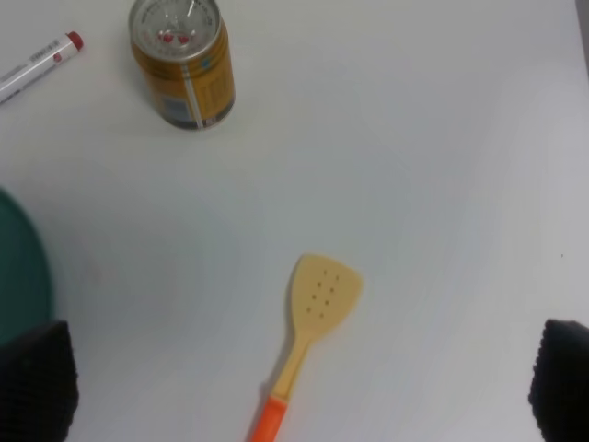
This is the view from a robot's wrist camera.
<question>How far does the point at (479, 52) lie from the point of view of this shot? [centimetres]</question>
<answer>~47.8 centimetres</answer>
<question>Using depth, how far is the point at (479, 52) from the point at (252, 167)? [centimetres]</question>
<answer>~22.0 centimetres</answer>
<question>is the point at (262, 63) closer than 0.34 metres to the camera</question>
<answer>no</answer>
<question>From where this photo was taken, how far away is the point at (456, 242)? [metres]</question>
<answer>~0.420 metres</answer>
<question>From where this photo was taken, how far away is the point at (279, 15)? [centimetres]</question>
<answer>~48.2 centimetres</answer>
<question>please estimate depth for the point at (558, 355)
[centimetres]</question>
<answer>~11.2 centimetres</answer>
